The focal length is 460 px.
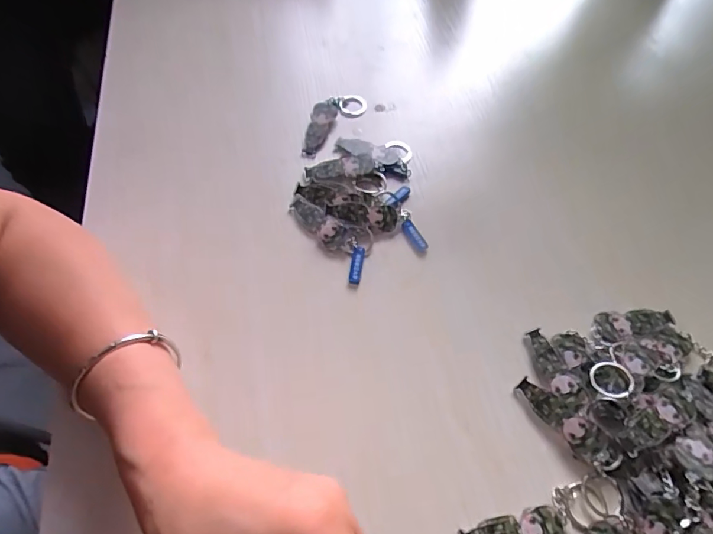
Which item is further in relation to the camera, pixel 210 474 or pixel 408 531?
pixel 408 531

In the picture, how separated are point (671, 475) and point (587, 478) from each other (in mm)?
45

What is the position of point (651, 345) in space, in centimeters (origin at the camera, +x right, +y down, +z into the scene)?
(20.2, 5.4, 31.3)

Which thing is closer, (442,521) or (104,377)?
(104,377)

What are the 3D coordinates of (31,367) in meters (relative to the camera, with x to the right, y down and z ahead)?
(-0.747, 0.231, 1.047)

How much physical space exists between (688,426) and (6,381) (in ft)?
4.070

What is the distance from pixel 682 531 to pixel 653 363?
101mm

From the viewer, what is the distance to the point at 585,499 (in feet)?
0.879

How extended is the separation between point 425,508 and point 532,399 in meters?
0.097

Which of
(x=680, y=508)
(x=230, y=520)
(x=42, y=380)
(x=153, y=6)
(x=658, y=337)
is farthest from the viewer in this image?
(x=42, y=380)

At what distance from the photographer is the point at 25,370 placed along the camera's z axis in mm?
1037

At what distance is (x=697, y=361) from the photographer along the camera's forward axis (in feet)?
1.028

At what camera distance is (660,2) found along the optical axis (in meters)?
0.650

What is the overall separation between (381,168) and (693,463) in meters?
0.292

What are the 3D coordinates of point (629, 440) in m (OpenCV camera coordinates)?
(0.161, 0.103, 0.270)

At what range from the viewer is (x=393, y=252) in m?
0.356

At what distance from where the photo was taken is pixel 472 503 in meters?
0.265

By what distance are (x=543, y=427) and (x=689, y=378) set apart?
10.9 centimetres

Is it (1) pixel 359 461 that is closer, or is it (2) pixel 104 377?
(2) pixel 104 377

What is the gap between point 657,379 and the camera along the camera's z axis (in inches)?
11.77

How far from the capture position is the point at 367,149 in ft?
1.305

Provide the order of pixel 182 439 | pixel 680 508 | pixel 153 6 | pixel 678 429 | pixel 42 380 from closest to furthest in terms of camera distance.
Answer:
pixel 182 439 → pixel 680 508 → pixel 678 429 → pixel 153 6 → pixel 42 380

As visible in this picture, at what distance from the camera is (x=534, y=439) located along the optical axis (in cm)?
28.6
